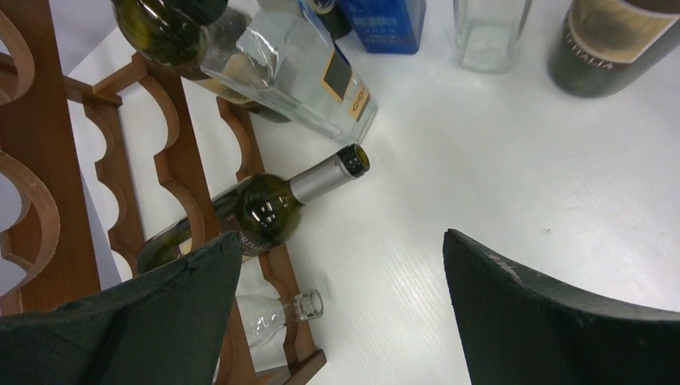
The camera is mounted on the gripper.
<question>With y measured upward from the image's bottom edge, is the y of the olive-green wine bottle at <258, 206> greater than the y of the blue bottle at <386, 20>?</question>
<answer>no</answer>
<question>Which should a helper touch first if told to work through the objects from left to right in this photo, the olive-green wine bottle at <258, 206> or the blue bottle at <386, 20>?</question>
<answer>the olive-green wine bottle</answer>
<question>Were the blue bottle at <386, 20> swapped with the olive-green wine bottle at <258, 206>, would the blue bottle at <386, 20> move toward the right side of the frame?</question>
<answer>no</answer>
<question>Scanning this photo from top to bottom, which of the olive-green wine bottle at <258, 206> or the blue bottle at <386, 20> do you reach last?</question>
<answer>the olive-green wine bottle</answer>
